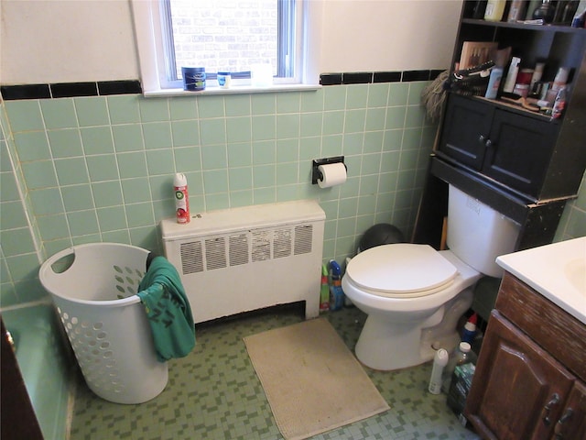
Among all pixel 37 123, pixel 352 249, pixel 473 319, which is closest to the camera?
pixel 37 123

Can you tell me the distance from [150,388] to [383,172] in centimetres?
142

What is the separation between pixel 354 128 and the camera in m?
1.99

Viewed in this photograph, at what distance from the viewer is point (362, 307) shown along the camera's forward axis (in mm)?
1769

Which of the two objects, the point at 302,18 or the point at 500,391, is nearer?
the point at 500,391

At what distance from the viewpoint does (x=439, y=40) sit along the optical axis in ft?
6.35

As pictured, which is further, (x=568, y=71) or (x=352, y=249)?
(x=352, y=249)

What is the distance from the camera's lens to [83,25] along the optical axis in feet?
4.84

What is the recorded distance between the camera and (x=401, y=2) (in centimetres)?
180

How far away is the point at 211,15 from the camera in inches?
66.7

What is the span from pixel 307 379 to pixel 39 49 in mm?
1604

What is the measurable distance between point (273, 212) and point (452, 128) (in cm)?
86

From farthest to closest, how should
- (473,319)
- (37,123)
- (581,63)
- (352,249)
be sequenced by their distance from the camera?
(352,249)
(473,319)
(37,123)
(581,63)

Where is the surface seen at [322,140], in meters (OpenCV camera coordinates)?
(0.13, -0.36, 1.96)

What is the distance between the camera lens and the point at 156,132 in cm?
170

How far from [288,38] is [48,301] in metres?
1.46

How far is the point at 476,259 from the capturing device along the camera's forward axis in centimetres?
182

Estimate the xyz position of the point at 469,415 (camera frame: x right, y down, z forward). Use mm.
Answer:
(637, 706, 1569)

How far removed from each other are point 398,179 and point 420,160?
0.46 feet

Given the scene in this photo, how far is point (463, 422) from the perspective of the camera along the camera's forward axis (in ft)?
5.37

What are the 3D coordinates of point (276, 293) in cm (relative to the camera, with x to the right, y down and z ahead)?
(-8, 35, 207)

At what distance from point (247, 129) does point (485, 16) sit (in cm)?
101
